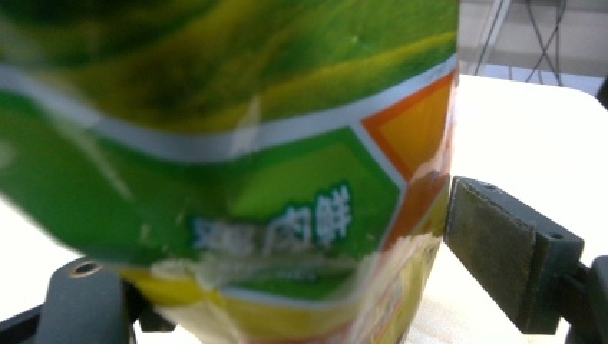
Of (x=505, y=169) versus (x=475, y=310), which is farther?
(x=505, y=169)

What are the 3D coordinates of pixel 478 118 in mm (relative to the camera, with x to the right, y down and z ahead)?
(165, -51, 294)

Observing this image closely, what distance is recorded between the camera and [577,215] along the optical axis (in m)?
0.193

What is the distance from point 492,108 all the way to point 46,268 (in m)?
0.377

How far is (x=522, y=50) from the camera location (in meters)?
1.241

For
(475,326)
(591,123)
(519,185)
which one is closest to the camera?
(475,326)

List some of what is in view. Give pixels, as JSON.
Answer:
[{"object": "green-and-yellow spouted pouch", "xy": [237, 156]}]

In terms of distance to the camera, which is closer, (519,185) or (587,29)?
(519,185)

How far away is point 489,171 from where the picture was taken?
230 millimetres

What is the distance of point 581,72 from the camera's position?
45.75 inches

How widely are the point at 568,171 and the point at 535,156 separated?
2.3 centimetres

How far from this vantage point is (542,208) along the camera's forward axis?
7.82 inches

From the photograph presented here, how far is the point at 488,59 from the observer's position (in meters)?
1.319

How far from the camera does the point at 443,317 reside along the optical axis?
0.475 ft

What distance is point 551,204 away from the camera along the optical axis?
20.2 centimetres

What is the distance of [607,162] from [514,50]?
1.290 m

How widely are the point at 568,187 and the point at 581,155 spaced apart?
2.03 inches

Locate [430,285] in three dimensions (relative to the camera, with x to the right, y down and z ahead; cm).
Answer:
(6.5, 5.8, 15.8)
